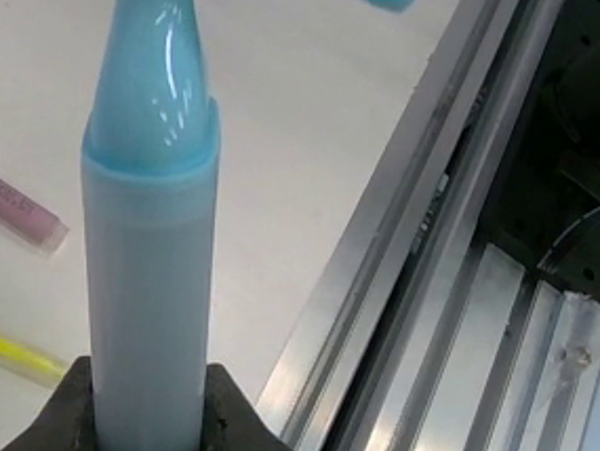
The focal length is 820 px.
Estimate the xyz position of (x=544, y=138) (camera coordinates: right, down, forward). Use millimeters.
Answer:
(117, -42, 427)

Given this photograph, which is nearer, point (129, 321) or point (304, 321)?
point (129, 321)

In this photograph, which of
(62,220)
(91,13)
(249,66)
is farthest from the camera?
(249,66)

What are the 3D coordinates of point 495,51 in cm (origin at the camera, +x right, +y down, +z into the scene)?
(10.4, -9.3, 47.3)

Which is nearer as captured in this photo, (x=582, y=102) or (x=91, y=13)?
(x=91, y=13)

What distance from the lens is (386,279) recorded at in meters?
0.37

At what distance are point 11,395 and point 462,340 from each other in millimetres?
193

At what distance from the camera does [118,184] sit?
8.0cm

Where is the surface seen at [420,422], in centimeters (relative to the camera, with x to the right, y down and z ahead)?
(4.7, 7.9, 33.4)

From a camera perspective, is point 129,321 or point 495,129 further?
point 495,129

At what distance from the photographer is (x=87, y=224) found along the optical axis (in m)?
0.09

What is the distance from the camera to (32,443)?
0.320ft

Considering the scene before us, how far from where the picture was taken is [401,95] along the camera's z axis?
0.41 m

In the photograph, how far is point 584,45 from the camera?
1.563 ft

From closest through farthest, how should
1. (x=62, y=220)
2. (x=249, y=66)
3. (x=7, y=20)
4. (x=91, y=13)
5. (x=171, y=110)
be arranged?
(x=171, y=110), (x=62, y=220), (x=7, y=20), (x=91, y=13), (x=249, y=66)

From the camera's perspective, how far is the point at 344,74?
15.72 inches

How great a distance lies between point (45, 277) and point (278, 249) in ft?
0.32

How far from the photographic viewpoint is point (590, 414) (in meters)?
0.38

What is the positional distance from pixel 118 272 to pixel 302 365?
0.24 meters

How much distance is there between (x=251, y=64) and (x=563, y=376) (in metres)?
0.20

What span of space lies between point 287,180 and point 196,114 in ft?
0.91

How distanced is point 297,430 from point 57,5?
0.20 metres

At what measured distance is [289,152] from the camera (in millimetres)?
364
